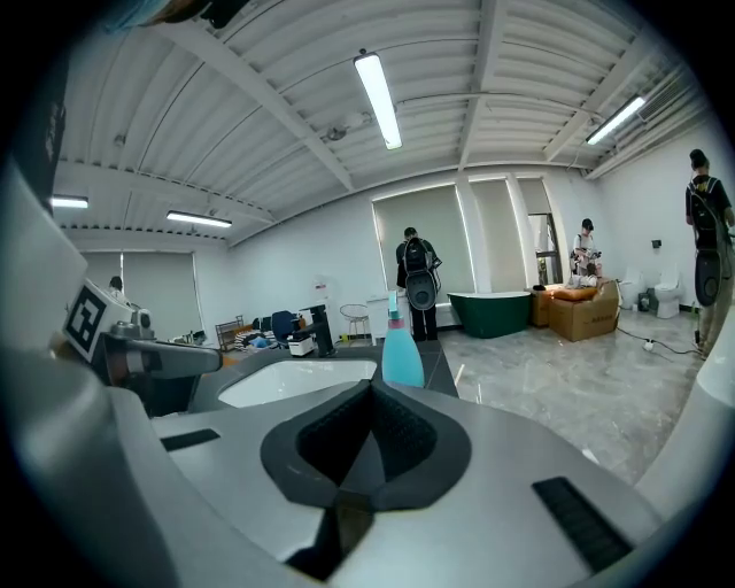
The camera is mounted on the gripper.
[request] What's the distance from my viewpoint to the bottle? I need it in m.
[reply] 0.31 m.
